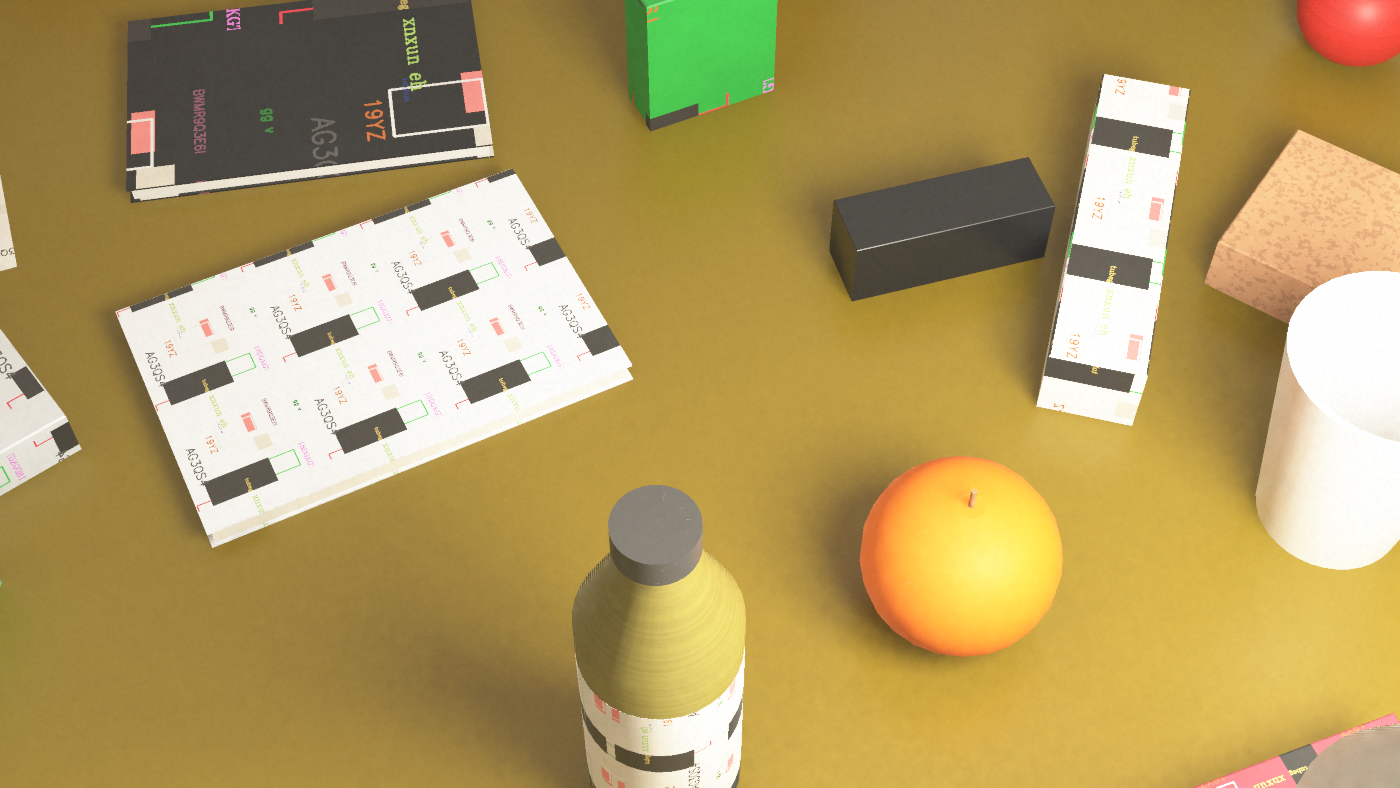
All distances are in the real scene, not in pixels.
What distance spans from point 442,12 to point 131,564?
1.162 ft

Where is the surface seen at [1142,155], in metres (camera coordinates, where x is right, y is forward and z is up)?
(0.212, 0.895, 0.114)

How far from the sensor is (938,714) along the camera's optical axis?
76.3 centimetres

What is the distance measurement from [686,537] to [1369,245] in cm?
43.9

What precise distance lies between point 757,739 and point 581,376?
0.192 meters

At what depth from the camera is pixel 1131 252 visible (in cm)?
85.9

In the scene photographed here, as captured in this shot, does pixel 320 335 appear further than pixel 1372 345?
Yes

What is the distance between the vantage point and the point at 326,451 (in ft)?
2.712

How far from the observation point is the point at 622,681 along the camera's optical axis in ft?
2.037

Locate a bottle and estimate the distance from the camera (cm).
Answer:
[660,651], 61.2 cm

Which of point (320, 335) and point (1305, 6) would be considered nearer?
point (320, 335)

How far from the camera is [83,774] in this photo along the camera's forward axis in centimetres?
74.7

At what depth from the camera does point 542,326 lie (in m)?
0.868

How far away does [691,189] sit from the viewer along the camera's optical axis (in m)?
0.935

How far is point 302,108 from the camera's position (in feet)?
3.134

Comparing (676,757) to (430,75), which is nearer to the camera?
(676,757)

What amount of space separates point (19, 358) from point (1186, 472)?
1.722 feet

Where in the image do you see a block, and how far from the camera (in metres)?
[940,228], 0.869 metres

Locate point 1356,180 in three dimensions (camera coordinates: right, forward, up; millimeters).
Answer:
(314, 895, 102)
